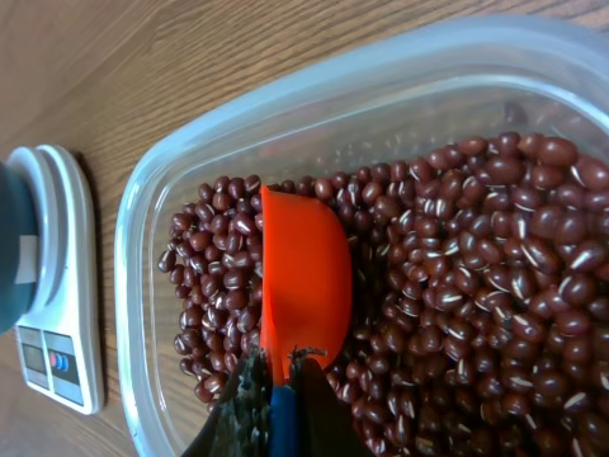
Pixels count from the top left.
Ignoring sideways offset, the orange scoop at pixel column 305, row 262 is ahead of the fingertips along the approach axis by 2.9cm.
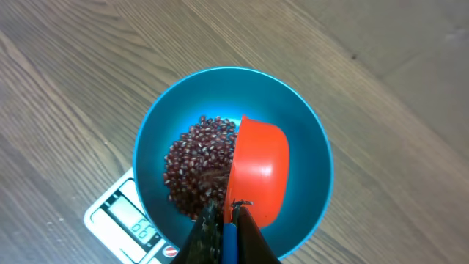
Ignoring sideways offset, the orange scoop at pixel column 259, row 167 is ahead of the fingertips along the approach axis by 2.9cm.
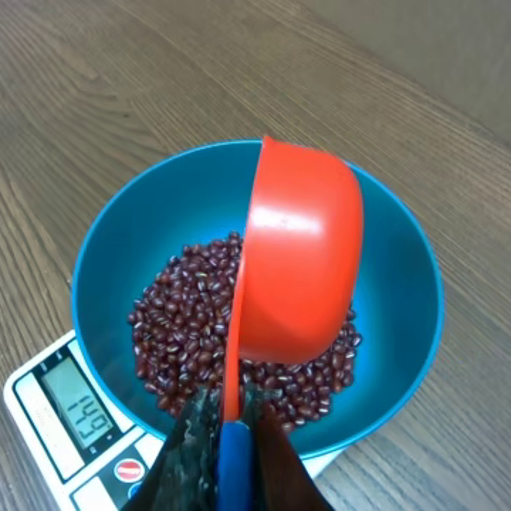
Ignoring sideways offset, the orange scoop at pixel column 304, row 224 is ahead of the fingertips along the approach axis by 3.6cm.
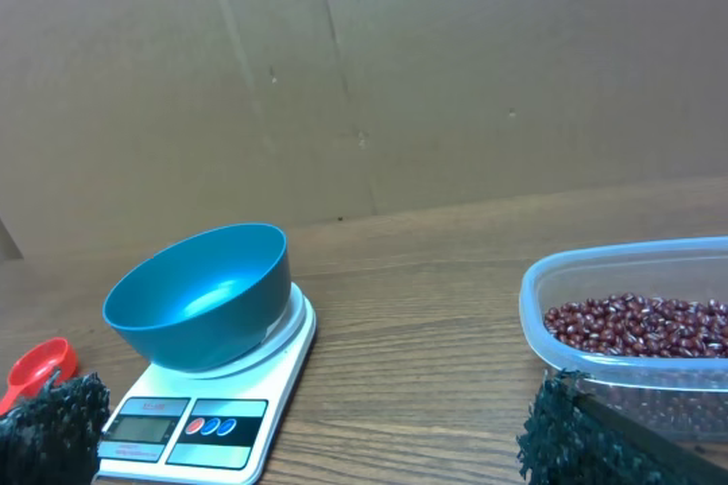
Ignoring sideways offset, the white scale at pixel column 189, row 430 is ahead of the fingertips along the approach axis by 17.0cm.
